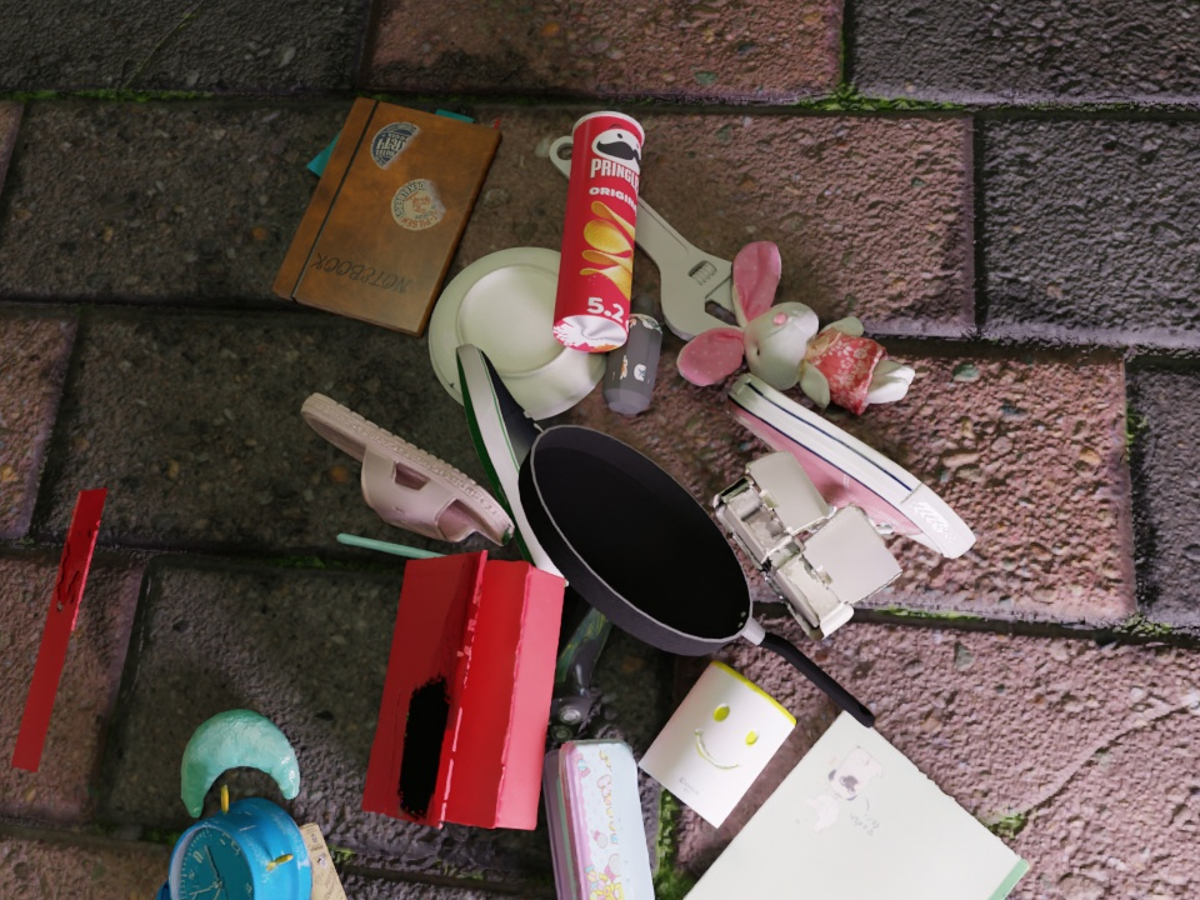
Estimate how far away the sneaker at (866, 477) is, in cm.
96.0
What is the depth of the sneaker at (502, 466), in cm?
102.0
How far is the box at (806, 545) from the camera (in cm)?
90.8
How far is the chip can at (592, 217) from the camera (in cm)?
106.0
